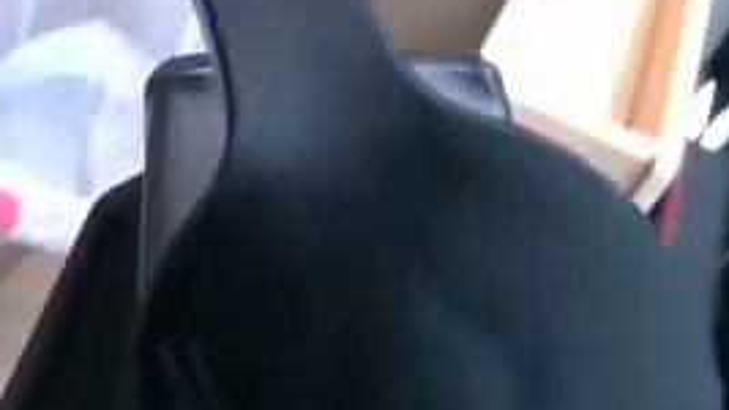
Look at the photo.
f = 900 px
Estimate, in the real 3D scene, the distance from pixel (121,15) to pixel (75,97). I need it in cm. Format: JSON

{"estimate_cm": 5.7}

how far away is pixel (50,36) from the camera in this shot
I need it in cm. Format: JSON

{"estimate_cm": 50.8}

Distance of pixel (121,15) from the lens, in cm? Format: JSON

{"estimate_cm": 53.0}

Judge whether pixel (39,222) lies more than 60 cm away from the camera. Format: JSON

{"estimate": false}

